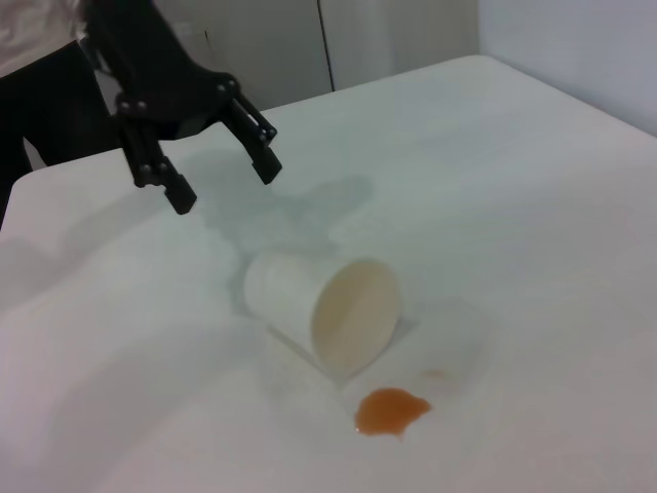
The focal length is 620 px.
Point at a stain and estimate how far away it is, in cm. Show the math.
Location: (389, 411)
Edges: (356, 410), (425, 413)
Size in the image = √((425 − 356)² + (413 − 410)²) = 69 px
Actual size ≈ 4.1 cm
Distance from the camera = focal length × actual size / size in the image = 620 × 4.1 / 69 = 36.8 cm
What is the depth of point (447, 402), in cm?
37.2
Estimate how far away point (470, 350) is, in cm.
40.4
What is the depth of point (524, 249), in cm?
48.6
